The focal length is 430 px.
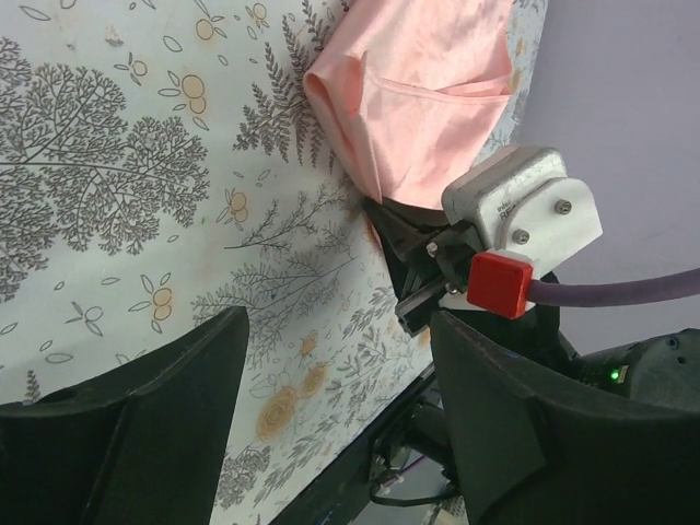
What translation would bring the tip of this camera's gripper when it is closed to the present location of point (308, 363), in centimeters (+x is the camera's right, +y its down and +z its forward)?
(-2.3, 5.5, 17.5)

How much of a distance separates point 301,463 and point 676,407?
0.948 ft

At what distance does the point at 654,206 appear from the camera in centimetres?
57.5

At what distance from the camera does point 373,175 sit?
28.5 cm

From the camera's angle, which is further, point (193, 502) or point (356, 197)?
point (356, 197)

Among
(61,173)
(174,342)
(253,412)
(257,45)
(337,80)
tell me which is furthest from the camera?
(253,412)

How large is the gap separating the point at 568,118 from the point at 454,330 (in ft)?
2.00

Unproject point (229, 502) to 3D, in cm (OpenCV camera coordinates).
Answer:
(-7.7, 16.2, 29.2)

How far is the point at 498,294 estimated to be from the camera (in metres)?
0.14

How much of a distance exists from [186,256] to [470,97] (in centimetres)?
30.3

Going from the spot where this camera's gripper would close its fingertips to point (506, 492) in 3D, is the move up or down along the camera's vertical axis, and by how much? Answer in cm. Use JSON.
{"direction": "down", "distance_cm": 2.5}

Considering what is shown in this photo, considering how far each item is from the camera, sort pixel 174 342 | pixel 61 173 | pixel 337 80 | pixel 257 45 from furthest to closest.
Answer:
pixel 337 80 → pixel 257 45 → pixel 61 173 → pixel 174 342

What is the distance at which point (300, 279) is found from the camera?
11.27 inches

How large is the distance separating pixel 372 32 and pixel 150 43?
0.14m

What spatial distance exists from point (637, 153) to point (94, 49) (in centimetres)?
64.7

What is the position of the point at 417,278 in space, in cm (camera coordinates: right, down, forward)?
(3.8, 0.6, 21.3)

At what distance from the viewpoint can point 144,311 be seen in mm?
196

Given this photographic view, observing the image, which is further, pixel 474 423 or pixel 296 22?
pixel 296 22

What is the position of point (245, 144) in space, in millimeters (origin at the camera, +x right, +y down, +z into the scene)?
(-49, -61, 217)

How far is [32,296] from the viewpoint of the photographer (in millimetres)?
156

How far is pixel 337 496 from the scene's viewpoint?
0.44m

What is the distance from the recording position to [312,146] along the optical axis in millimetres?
258

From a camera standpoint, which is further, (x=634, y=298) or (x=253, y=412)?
(x=253, y=412)

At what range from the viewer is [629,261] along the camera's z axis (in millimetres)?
609

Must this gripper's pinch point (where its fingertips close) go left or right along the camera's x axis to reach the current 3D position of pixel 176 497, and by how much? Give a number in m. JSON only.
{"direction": "left", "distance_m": 0.033}

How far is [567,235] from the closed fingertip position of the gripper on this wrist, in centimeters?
9.0

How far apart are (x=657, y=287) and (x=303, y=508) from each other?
363 millimetres
